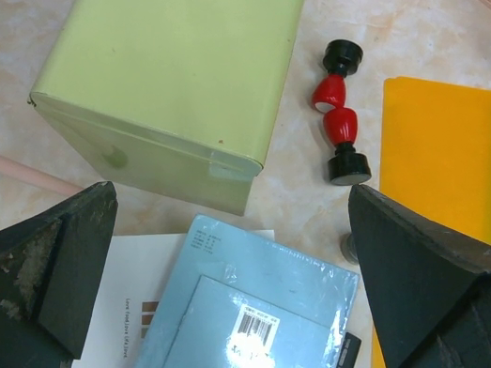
**how far ahead of the gripper tips is the light blue book near (256, 302) along its axis
Round it.**
~3 centimetres

**The light blue book near (256, 302): left or right of the hand?**
Right

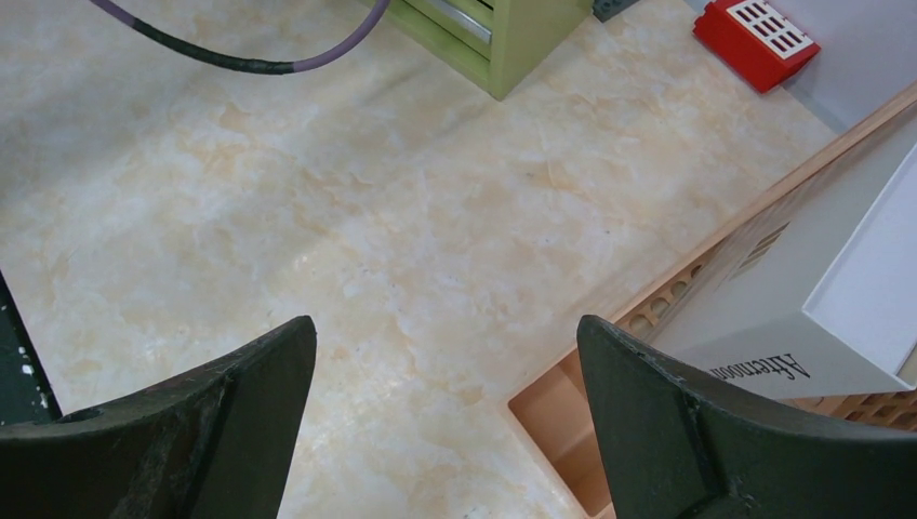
**how far ahead of the gripper tips is the drawer near (469, 22) along its axis
Round it.**
~35 centimetres

**The drawer near (469, 22): left or right of the hand?**
Right

